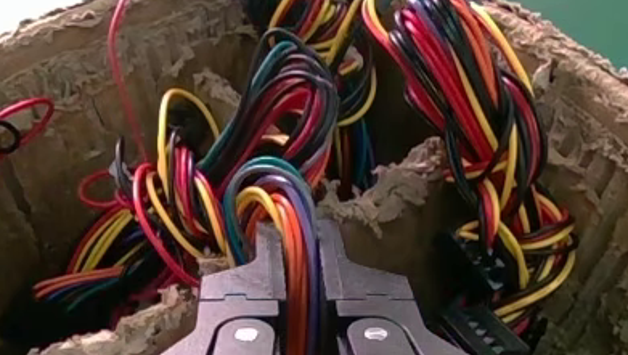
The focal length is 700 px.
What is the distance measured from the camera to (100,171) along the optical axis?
0.23 m

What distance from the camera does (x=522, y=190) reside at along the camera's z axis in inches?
6.97

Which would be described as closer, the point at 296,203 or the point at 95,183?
the point at 296,203

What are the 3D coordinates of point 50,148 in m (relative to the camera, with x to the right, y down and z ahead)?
(-0.085, -0.009, 0.222)

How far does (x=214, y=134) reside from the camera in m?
0.22

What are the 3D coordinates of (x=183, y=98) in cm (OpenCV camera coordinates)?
(-4.0, -2.4, 21.2)

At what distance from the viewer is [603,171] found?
0.19 meters

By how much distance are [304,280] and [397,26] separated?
0.07 meters

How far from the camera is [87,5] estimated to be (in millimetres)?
216

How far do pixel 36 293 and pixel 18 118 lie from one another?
0.06m

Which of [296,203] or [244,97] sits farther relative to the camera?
[244,97]

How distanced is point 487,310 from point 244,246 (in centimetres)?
6.4

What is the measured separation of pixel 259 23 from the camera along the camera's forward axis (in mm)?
229

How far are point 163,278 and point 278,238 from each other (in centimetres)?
7.5

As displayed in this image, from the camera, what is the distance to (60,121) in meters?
0.22

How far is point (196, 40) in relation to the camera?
237 mm

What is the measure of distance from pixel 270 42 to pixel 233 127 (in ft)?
0.10

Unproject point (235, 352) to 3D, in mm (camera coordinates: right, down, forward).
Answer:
(-12, 27, 106)

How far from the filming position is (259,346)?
108 millimetres

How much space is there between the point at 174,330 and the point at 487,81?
0.10 meters

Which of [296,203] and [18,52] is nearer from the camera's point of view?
[296,203]
